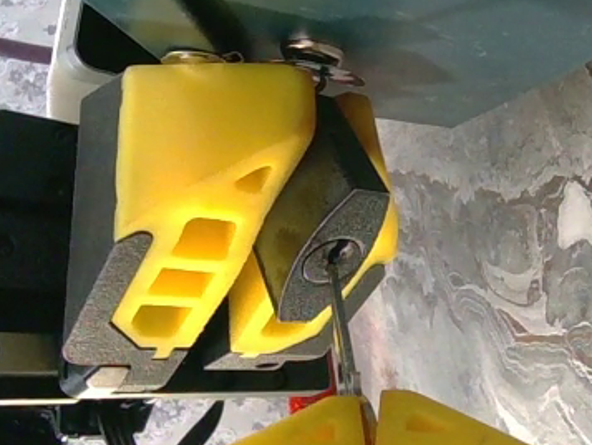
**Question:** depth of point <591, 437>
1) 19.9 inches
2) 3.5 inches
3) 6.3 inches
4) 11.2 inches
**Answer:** 3

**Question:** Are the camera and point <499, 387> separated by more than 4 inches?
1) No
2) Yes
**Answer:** 2

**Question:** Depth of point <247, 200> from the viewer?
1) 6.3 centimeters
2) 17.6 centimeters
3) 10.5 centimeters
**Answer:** 3

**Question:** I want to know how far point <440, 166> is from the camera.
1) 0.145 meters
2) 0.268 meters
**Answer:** 2

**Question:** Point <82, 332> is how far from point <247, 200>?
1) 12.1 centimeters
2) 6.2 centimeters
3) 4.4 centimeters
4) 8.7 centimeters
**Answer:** 3

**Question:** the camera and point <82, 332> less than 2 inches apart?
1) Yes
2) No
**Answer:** 2

